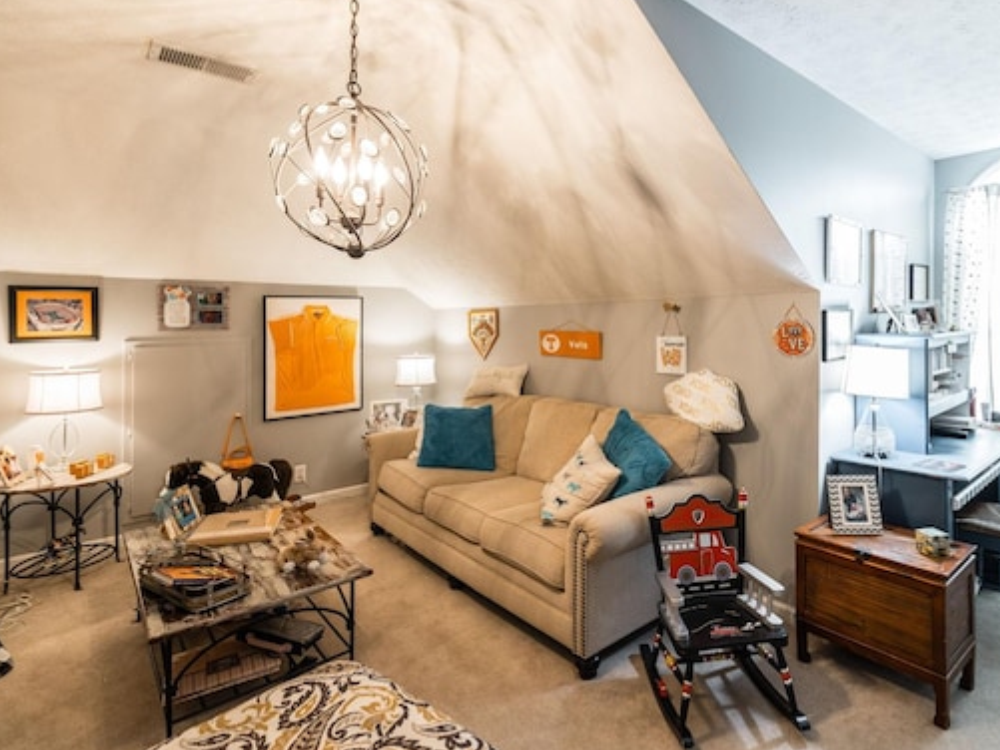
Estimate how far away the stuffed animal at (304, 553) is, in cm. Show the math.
Edges: (278, 549), (325, 549)
True span ~ 20.3 cm
Span in the image = 325 - 278 = 47 px
Focal length ~ 580 px
Distance from the camera = focal length * true span / span in the image = 580 * 20.3 / 47 = 250.5 cm
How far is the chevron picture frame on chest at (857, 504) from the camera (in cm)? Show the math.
Edges: (854, 474), (854, 535)
True span ~ 27.1 cm
Span in the image = 535 - 474 = 61 px
Distance from the camera = focal length * true span / span in the image = 580 * 27.1 / 61 = 257.7 cm
